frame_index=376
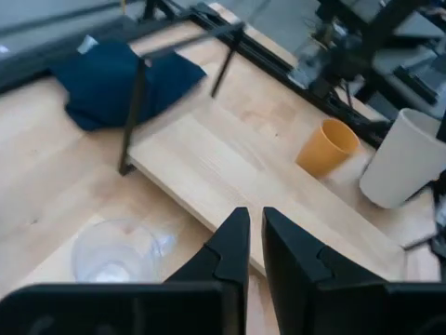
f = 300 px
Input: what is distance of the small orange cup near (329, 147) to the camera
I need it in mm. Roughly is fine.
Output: 465 mm or so.
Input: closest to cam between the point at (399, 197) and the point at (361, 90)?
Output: The point at (399, 197), by the look of it.
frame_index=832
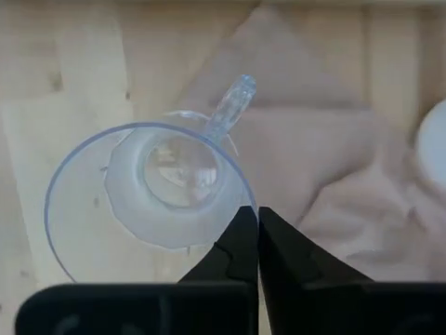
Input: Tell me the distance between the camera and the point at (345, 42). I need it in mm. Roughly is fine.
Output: That's 238 mm.
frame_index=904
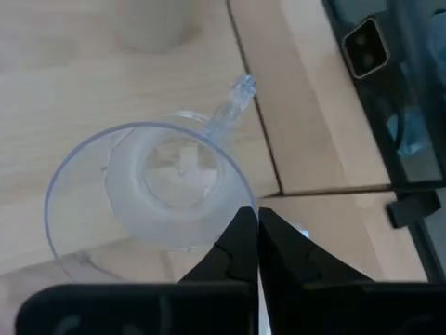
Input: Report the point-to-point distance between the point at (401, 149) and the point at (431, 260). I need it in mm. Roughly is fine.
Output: Roughly 115 mm.
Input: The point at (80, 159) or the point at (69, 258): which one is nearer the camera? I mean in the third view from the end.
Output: Closer: the point at (69, 258)
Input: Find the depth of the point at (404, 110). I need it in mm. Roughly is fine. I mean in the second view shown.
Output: That's 251 mm.
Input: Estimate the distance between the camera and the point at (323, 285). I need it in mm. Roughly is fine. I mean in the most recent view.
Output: 55 mm, roughly.
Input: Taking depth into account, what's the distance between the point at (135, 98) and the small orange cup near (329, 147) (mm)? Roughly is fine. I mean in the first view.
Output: 301 mm or so.
